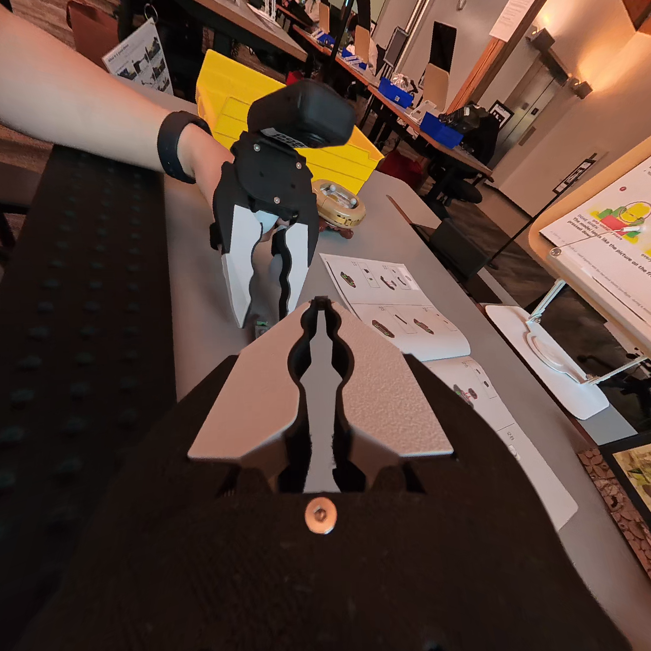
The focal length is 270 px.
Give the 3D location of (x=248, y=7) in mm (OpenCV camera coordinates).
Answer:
(-426, -1757, 1510)

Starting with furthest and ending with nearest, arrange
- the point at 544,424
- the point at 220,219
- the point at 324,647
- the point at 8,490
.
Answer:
the point at 544,424
the point at 220,219
the point at 8,490
the point at 324,647

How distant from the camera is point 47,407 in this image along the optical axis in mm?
148

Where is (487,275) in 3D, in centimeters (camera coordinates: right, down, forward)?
(38.7, -11.9, 65.1)

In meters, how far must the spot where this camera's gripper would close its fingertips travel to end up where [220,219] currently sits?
0.127

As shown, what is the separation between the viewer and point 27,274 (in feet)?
0.618

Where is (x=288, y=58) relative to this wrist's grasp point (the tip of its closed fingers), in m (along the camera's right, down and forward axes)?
(-0.192, -1.364, 1.257)

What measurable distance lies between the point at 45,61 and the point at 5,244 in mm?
756

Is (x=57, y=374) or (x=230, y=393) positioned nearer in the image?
(x=230, y=393)

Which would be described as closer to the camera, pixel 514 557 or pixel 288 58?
pixel 514 557

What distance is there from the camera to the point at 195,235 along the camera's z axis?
31.2 cm

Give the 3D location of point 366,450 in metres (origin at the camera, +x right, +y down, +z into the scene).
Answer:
(0.010, 0.031, 0.068)

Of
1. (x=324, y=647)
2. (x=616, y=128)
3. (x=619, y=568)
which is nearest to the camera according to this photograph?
(x=324, y=647)

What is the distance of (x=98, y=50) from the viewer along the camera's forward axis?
194.7 centimetres

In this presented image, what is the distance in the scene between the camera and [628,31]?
15.460 feet

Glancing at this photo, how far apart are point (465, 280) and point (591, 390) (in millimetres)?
284

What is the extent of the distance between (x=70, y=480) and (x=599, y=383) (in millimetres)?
3137

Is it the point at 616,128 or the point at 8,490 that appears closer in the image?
the point at 8,490

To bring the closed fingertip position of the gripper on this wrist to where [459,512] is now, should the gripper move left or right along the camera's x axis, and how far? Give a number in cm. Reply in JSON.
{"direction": "right", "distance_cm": 2.7}

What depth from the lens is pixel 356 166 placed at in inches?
19.72

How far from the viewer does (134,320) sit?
0.651 feet

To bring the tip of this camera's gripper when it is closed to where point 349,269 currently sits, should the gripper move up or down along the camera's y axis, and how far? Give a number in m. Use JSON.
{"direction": "up", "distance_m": 0.070}

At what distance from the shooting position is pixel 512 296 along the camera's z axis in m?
2.748

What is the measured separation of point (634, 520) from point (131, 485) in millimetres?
470

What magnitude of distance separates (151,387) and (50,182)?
0.751 ft

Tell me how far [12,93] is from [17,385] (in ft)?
0.951

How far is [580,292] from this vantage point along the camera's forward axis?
0.394m
